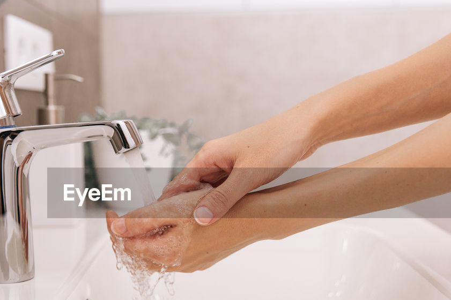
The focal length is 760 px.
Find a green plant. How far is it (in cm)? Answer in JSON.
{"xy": [155, 130], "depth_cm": 92.3}
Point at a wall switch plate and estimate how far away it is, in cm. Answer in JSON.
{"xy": [27, 50], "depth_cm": 82.7}
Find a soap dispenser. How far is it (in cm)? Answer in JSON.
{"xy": [54, 159], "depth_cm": 75.4}
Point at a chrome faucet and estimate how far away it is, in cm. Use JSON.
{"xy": [10, 171], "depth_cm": 57.9}
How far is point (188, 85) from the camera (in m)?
1.303
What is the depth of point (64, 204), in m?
0.802
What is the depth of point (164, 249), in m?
0.586
